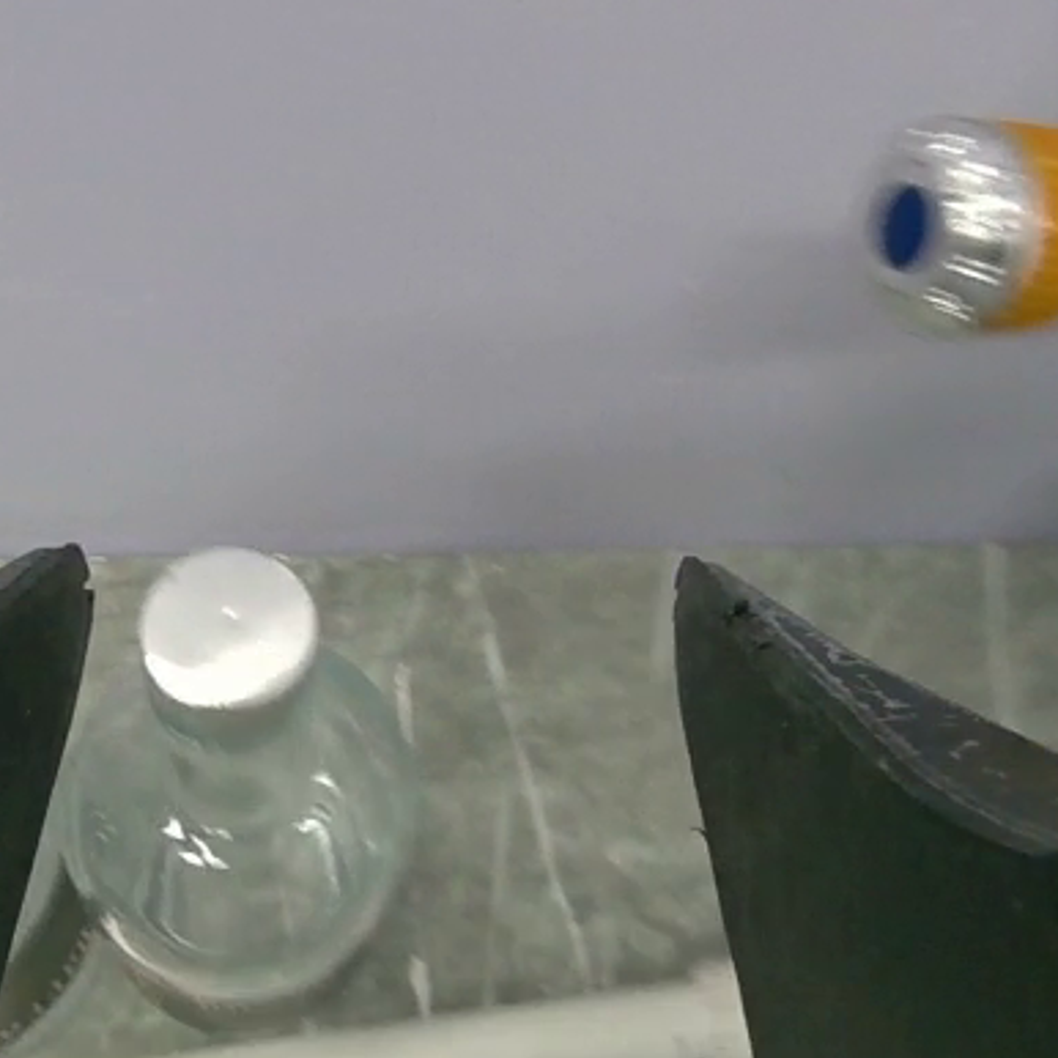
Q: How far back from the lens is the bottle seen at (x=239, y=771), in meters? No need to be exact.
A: Roughly 0.24 m.
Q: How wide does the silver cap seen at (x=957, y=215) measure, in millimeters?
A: Somewhere near 30 mm.
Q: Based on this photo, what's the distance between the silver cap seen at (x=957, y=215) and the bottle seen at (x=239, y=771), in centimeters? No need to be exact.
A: 17 cm or so.
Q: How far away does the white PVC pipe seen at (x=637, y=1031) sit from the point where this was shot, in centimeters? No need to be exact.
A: 38 cm from the camera.
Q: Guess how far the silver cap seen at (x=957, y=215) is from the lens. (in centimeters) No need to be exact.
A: 20 cm from the camera.
